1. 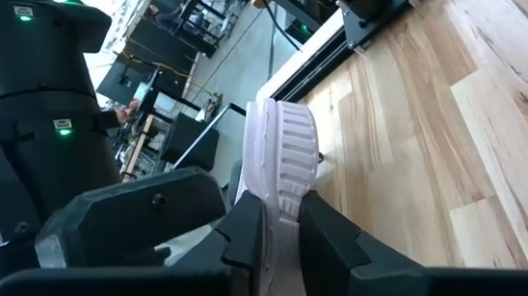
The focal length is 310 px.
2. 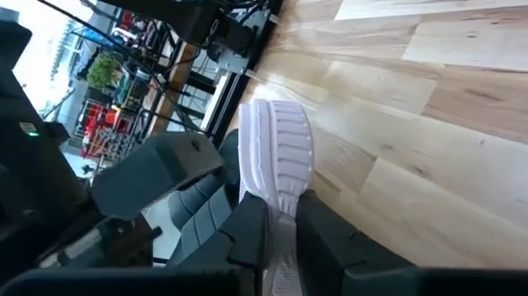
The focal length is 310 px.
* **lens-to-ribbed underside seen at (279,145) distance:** 4.2 inches
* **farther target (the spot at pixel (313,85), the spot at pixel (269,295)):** The spot at pixel (313,85)
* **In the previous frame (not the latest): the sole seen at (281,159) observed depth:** 4.1 inches
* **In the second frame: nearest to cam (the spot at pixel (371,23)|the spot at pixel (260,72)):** The spot at pixel (371,23)
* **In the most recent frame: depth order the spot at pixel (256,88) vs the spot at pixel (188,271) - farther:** The spot at pixel (256,88)
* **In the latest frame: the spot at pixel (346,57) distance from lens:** 14.6 inches
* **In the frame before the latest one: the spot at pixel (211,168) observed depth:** 142.3 inches
